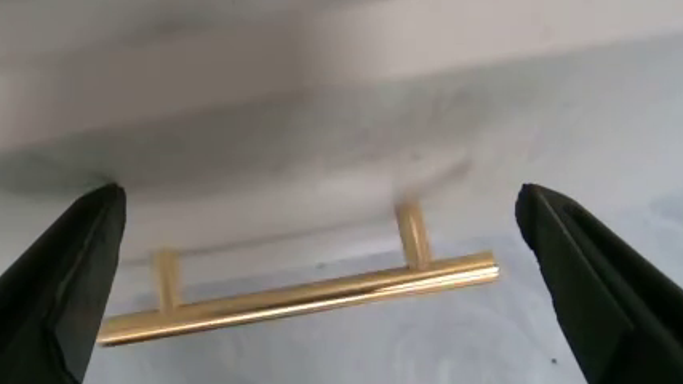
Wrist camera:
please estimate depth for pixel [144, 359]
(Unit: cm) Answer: Around 61.7 cm.
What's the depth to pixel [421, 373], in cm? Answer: Around 61.7 cm.
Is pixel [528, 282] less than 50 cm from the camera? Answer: Nope.
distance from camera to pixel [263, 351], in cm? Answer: Around 61.9 cm.
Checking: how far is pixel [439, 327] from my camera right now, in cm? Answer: Around 63.1 cm.
